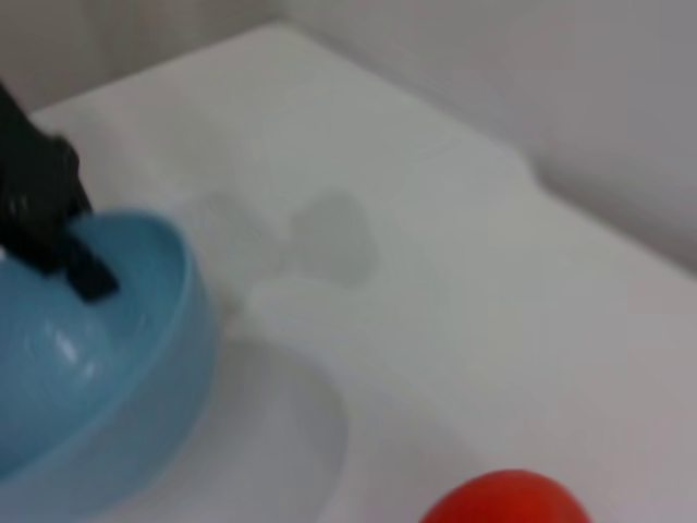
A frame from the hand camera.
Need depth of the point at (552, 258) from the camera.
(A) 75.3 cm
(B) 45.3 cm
(B)
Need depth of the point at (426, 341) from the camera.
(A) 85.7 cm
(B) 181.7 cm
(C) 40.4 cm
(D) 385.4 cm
(C)
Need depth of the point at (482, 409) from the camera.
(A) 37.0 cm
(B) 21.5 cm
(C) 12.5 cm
(A)
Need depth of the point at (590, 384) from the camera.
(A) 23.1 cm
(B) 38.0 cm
(B)
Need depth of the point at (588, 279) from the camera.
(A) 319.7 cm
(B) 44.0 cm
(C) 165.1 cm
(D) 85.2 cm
(B)
